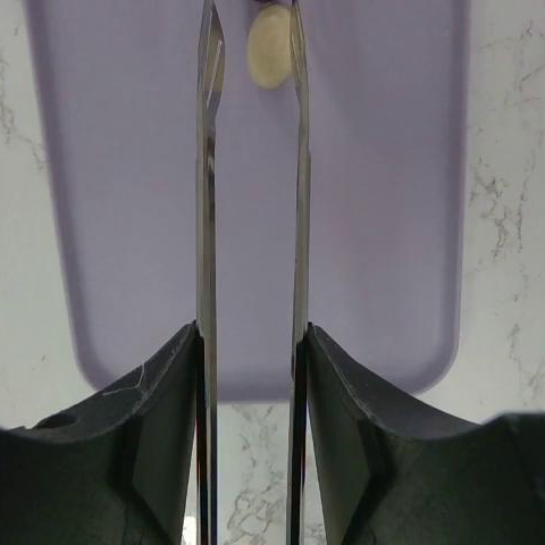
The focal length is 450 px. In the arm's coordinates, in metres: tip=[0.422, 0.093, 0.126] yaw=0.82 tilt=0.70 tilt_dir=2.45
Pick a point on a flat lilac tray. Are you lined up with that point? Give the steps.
Flat lilac tray: pixel (124, 170)
Going straight down, the gripper lands at: (262, 278)
Offset right in the picture ≈ -0.076 m
Offset up in the picture ≈ 0.061 m
Picture right, in the arm's axes = (cos(yaw), sin(yaw)) = (cos(0.82), sin(0.82)) = (0.682, 0.731)
Picture up, in the arm's axes = (-sin(yaw), cos(yaw)) = (-0.731, 0.682)
Move = offset right × picture right + offset up × picture up = -0.076 × (0.682, 0.731) + 0.061 × (-0.731, 0.682) = (-0.096, -0.014) m
New position = tip + move = (0.422, 0.093) + (-0.096, -0.014) = (0.326, 0.079) m
Distance to move = √((-0.096)² + (-0.014)²) = 0.097 m
Lined up (within 0.02 m)? 0.097 ≥ 0.02, so no
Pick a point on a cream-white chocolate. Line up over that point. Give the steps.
Cream-white chocolate: pixel (269, 48)
Going straight down, the gripper lands at: (262, 278)
Offset right in the picture ≈ 0.005 m
Offset up in the picture ≈ 0.119 m
Picture right, in the arm's axes = (cos(yaw), sin(yaw)) = (cos(0.82), sin(0.82)) = (0.682, 0.731)
Picture up, in the arm's axes = (-sin(yaw), cos(yaw)) = (-0.731, 0.682)
Move = offset right × picture right + offset up × picture up = 0.005 × (0.682, 0.731) + 0.119 × (-0.731, 0.682) = (-0.084, 0.085) m
New position = tip + move = (0.422, 0.093) + (-0.084, 0.085) = (0.338, 0.178) m
Distance to move = √((-0.084)² + 0.085²) = 0.120 m
Lined up before the move (within 0.02 m)? 0.120 ≥ 0.02, so no
